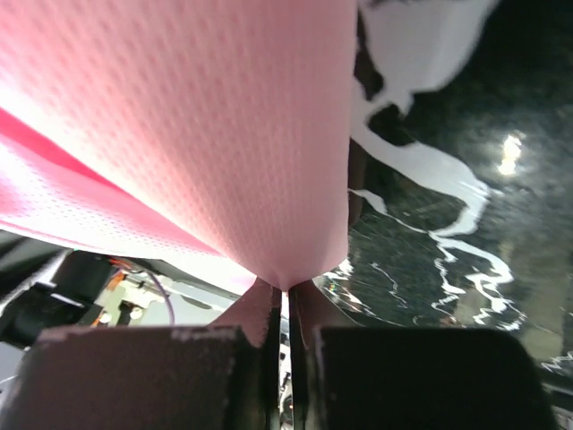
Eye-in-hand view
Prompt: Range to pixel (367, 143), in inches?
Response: 2.5 inches

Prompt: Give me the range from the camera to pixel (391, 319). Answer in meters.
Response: 0.209 meters

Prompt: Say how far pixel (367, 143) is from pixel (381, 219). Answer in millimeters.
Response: 32 millimeters

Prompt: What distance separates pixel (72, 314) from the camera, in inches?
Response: 17.0 inches

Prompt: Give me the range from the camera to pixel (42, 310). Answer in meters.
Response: 0.417 meters

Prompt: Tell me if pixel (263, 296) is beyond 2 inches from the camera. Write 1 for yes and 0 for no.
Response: 1

